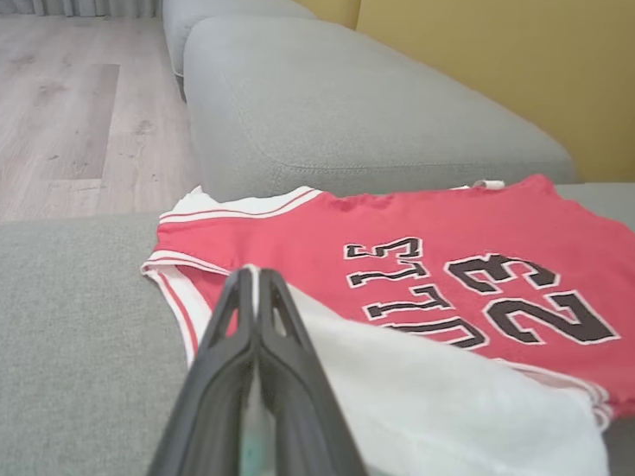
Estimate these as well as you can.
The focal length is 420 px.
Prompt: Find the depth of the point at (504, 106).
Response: 93.5 centimetres

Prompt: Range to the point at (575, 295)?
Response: 32.3 centimetres

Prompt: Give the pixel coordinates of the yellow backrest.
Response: (564, 32)

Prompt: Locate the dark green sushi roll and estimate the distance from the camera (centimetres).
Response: I don't see a dark green sushi roll.

